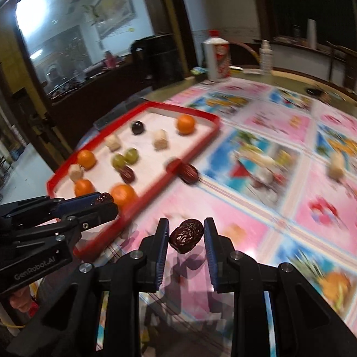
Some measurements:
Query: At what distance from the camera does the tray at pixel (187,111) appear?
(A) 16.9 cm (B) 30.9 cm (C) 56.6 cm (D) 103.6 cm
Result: B
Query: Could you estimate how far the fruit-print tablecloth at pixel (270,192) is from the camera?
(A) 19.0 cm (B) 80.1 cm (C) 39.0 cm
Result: A
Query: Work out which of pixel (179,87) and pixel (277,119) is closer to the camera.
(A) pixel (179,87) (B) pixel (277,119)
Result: B
